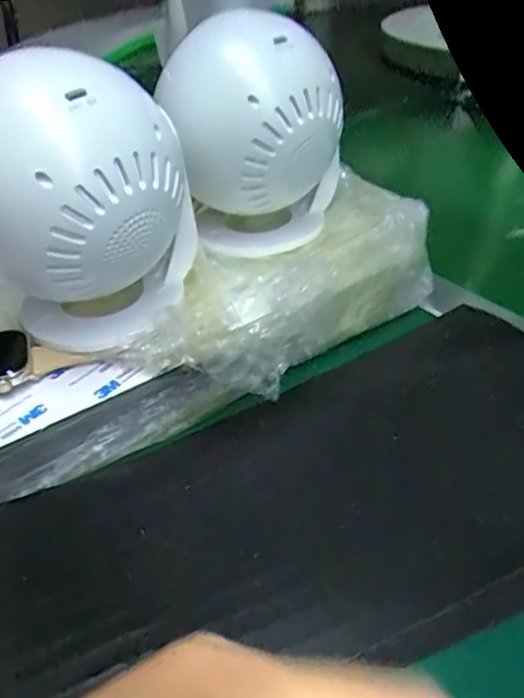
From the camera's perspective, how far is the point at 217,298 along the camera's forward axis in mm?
309

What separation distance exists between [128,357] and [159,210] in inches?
2.85

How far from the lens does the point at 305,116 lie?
0.971 ft

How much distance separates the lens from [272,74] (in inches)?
11.22

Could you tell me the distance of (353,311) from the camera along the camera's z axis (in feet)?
1.091

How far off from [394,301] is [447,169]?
59.3 centimetres

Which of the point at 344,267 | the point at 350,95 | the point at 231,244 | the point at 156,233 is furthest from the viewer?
the point at 350,95

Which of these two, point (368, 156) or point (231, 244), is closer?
point (231, 244)

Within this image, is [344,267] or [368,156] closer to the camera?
[344,267]

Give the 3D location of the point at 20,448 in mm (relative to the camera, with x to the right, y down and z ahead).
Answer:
(-105, 43, 251)

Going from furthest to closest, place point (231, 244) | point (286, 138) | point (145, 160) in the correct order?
1. point (231, 244)
2. point (286, 138)
3. point (145, 160)

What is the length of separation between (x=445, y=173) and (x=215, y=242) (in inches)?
25.09

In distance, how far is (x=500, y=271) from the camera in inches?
35.18

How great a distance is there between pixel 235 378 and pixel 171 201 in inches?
3.35

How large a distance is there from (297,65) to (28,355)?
0.649ft

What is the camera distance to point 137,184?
23.7cm

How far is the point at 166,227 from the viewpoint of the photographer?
0.872 ft

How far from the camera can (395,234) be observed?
0.332 metres

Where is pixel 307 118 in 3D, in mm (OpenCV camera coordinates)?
(23, -119, 296)

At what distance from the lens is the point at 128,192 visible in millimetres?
233

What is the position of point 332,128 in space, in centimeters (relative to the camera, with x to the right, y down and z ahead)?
(3.9, -12.3, 32.0)

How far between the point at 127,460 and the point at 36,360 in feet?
0.216

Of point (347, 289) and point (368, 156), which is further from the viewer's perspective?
point (368, 156)
